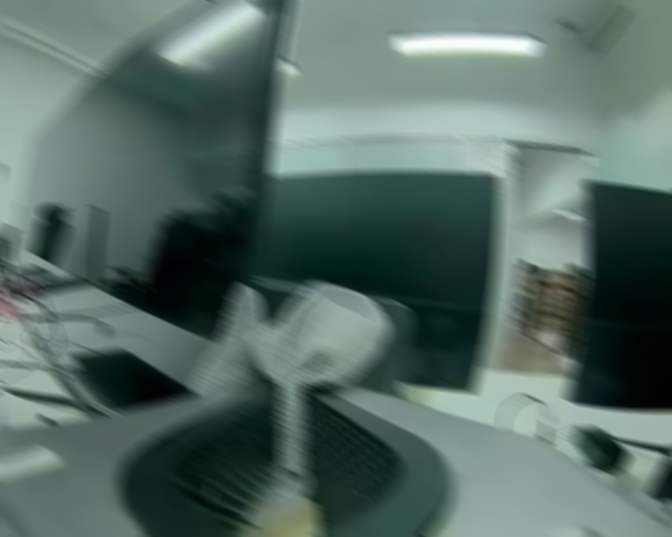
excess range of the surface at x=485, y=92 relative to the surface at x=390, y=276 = 1.76 m.
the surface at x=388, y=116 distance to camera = 2.52 m.
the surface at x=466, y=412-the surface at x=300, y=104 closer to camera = The surface at x=466, y=412.
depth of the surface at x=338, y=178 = 0.49 m.
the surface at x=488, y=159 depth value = 2.27 m.
